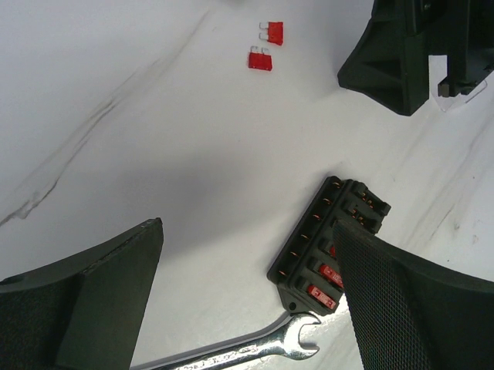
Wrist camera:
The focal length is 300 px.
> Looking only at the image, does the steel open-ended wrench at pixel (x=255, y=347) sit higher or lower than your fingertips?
Lower
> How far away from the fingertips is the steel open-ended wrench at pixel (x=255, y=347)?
Around 0.11 metres
